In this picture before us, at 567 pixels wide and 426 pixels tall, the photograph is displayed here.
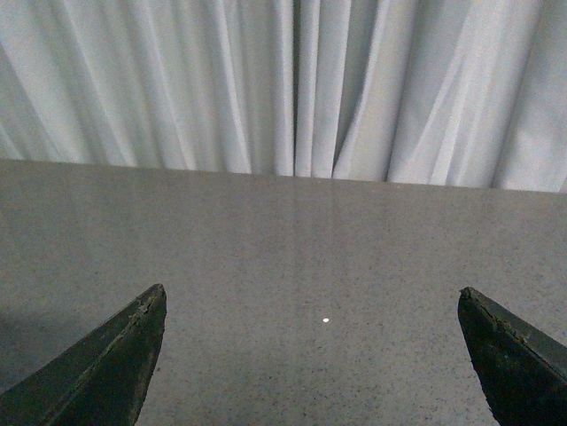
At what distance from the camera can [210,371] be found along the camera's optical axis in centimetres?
33.3

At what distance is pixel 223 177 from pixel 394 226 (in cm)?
34.2

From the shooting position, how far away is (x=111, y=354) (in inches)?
2.82

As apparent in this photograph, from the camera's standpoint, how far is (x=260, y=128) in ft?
2.20

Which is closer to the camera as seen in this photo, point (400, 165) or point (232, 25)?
point (232, 25)

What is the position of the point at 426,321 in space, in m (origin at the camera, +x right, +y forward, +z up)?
(0.154, 0.378, -0.112)

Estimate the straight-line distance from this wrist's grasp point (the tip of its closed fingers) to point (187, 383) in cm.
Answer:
27.6

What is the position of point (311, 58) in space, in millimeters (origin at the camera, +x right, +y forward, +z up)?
(43, 544, 246)

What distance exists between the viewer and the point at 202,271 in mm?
458

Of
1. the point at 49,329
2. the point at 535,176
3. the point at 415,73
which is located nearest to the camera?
the point at 49,329

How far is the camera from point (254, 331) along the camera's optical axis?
0.37m

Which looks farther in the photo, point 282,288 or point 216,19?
point 216,19

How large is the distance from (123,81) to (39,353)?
0.51 meters

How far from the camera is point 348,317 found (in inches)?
15.21

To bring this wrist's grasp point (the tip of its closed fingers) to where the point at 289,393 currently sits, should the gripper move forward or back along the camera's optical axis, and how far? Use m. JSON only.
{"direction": "forward", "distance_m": 0.213}

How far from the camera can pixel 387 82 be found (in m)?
0.56

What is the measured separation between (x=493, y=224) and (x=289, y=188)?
0.33 meters

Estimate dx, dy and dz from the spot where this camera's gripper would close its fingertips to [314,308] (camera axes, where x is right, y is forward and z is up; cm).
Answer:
(2.6, 29.9, -8.0)

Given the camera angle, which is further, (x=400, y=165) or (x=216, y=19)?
(x=400, y=165)

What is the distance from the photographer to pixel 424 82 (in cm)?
53.0

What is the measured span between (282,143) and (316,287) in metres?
0.32

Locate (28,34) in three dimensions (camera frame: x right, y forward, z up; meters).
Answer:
(-0.464, 0.637, 0.333)

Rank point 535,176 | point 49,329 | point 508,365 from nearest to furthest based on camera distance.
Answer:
point 508,365 → point 49,329 → point 535,176

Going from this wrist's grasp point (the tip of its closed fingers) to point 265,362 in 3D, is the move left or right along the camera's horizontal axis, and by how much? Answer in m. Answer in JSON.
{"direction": "left", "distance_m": 0.026}

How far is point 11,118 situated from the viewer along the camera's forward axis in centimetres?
73.5

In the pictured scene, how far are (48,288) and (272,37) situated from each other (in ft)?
1.57

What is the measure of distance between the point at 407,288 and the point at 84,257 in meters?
0.43
